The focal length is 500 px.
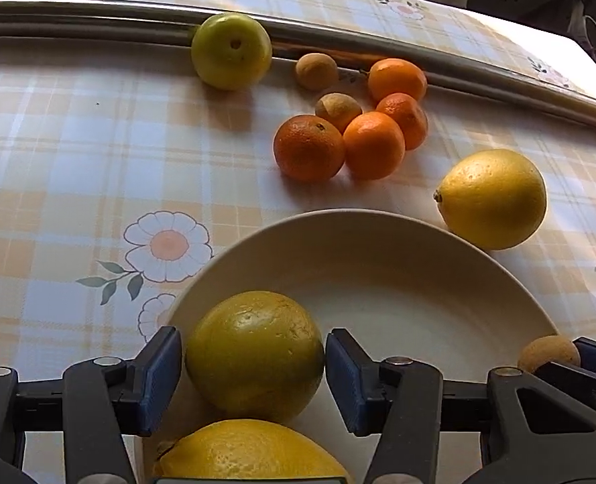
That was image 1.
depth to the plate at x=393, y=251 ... 233 mm.
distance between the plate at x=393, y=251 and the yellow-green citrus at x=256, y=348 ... 111 mm.
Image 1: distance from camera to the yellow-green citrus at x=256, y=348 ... 141 mm.
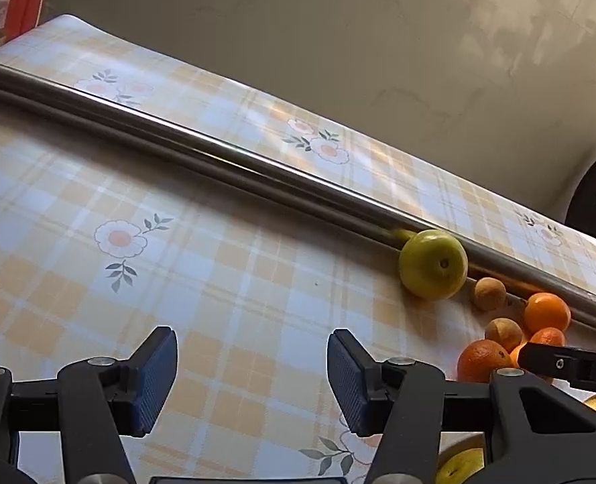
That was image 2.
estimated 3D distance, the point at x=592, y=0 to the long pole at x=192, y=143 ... 1418 mm.
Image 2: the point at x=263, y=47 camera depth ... 1364 mm.
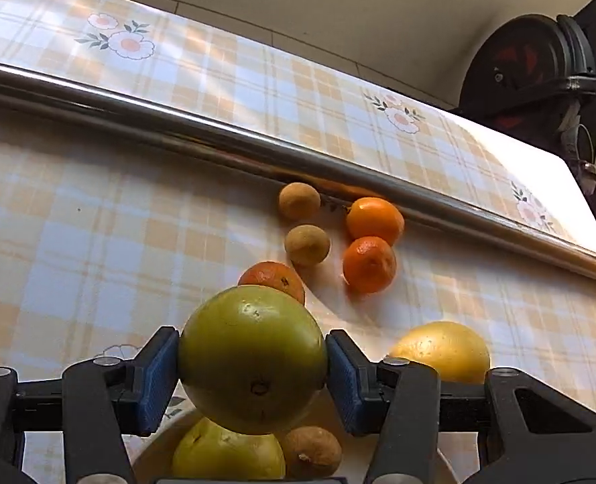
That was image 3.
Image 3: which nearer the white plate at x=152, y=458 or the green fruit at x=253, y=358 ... The green fruit.
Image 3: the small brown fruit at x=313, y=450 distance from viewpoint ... 217 mm.
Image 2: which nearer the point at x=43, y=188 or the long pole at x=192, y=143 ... The point at x=43, y=188.
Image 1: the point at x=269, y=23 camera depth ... 307 mm.
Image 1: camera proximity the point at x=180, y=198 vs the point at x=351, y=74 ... The point at x=180, y=198.
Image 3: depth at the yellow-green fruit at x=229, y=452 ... 190 mm.
